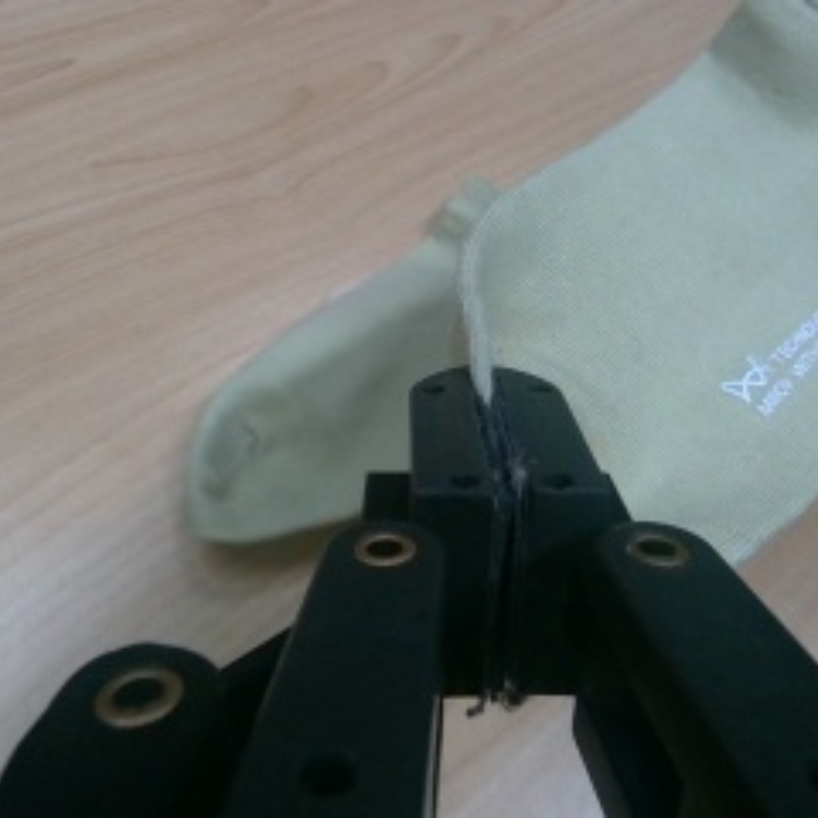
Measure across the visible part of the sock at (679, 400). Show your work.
Real span ≈ 7.0 cm
Edges: (521, 184), (772, 528)
Span in the image = √((772 - 521)² + (528 - 184)²) = 426 px
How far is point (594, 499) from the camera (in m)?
0.080
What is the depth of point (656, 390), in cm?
12.2
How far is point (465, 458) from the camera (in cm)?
8.7
